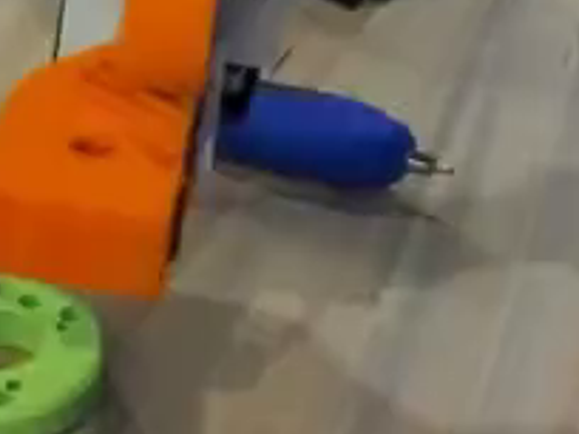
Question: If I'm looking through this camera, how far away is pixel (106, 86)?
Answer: 0.219 m.

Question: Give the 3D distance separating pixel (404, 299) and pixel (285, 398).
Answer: 0.096 m.

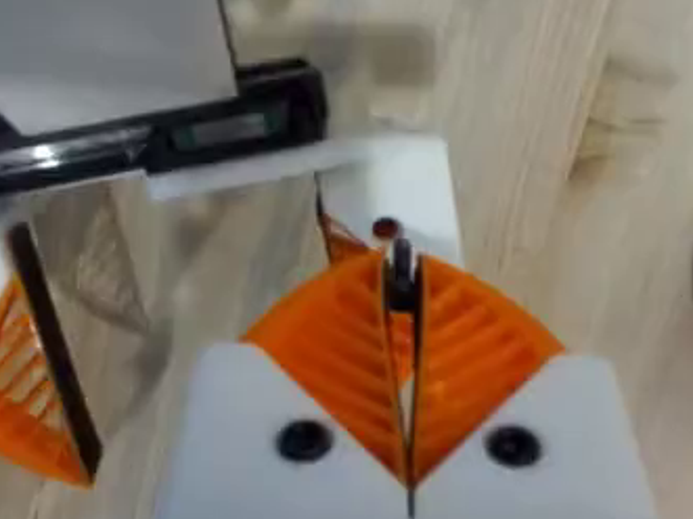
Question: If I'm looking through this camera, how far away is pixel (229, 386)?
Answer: 0.155 m.

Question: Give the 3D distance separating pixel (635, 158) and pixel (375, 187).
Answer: 0.255 m.

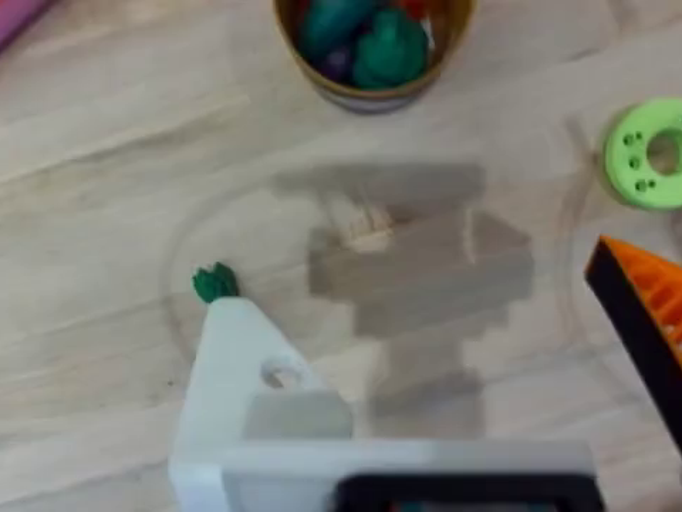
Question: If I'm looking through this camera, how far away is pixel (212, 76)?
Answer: 0.479 m.

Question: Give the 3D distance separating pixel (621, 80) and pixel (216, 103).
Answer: 0.365 m.

